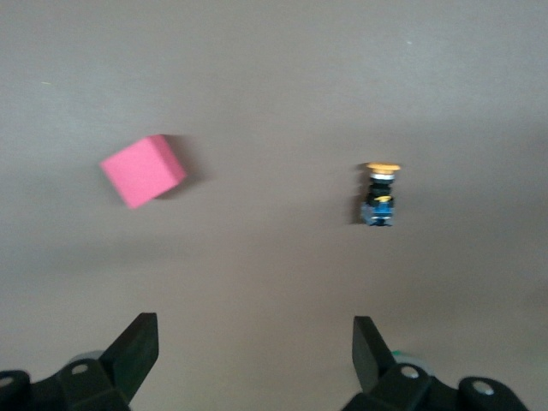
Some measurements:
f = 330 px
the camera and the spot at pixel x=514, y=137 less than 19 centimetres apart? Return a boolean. false
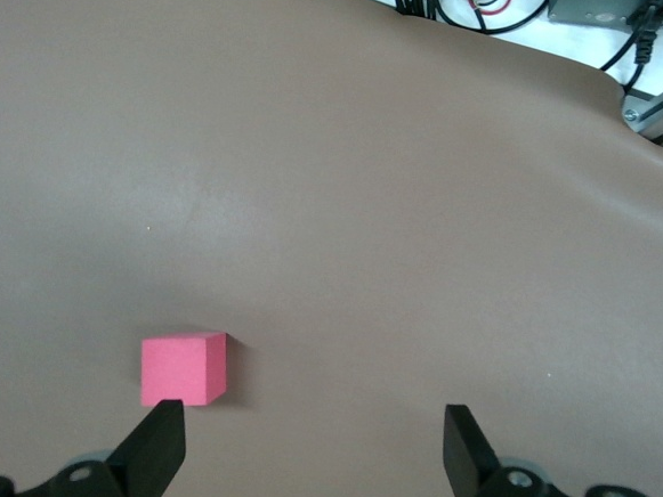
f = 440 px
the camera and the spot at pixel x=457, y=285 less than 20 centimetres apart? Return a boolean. false
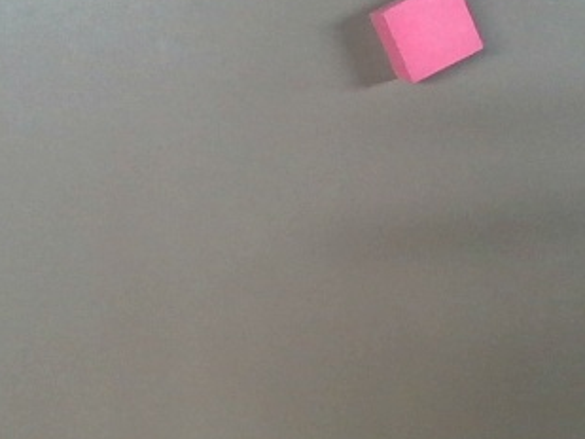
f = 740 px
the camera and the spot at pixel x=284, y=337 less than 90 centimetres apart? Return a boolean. true
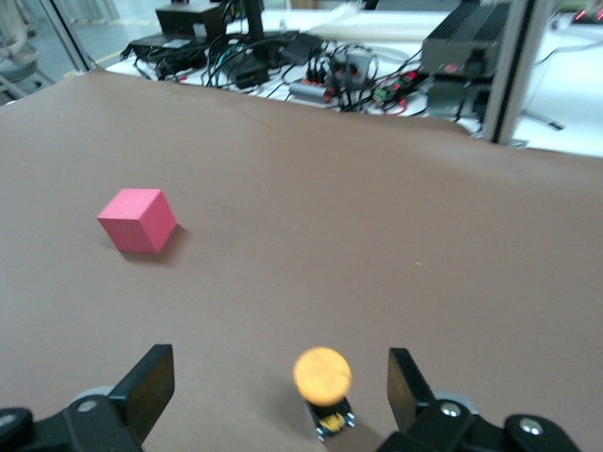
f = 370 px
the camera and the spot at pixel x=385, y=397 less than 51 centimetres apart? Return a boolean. true
